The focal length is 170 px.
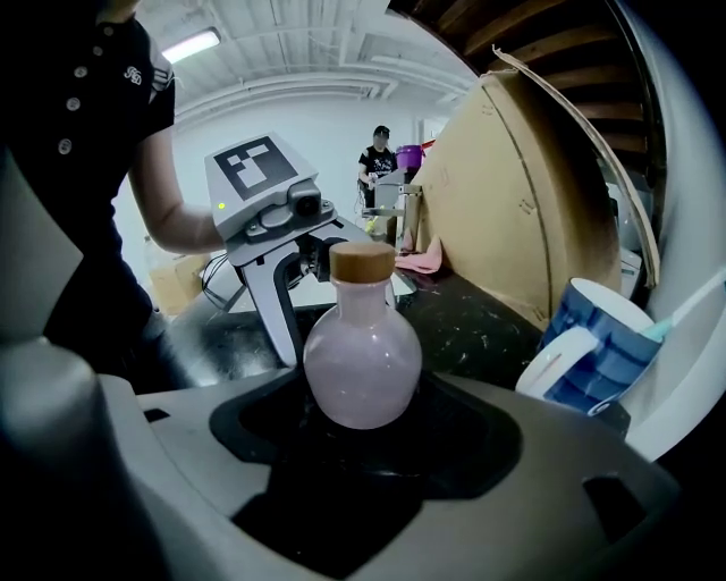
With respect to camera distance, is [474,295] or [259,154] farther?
[474,295]

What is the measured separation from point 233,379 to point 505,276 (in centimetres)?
34.3

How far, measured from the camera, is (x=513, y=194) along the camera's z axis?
0.488 ft

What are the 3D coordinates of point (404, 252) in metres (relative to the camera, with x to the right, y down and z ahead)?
(0.107, -0.092, 0.438)

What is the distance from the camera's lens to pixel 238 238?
0.410 feet

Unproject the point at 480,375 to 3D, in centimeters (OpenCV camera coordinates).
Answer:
(10.1, 7.6, 12.3)

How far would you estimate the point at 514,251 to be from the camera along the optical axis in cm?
17.6

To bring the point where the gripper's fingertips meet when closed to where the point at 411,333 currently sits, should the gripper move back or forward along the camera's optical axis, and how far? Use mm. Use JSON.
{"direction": "back", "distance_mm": 33}

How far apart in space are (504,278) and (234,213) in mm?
315

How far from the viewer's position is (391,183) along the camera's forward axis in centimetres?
84.7

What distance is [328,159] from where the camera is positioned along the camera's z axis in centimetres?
202.4

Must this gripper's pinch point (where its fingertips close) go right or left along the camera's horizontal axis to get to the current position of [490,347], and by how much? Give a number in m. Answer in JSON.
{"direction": "right", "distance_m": 0.137}

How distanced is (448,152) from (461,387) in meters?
0.334

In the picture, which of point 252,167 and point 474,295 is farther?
point 474,295

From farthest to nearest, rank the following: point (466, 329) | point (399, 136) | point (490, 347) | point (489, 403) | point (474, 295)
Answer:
point (399, 136), point (474, 295), point (466, 329), point (490, 347), point (489, 403)

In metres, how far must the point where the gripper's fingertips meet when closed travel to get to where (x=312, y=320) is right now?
0.114

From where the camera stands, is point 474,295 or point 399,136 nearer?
point 474,295

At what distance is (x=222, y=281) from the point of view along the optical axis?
317 millimetres

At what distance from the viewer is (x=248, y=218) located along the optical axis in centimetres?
12.1

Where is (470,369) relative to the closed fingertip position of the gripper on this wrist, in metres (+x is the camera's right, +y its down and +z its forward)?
(0.101, 0.019, 0.023)

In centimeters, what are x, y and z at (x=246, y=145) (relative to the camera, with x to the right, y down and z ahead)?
(-9.9, -12.0, 10.4)

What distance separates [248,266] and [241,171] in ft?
0.250

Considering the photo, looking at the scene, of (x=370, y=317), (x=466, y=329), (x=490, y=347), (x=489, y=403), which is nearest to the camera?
(x=489, y=403)

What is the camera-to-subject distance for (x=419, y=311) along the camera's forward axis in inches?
8.42

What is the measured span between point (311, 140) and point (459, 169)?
102.08 inches

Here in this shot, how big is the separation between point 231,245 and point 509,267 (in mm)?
315

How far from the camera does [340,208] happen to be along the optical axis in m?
2.352
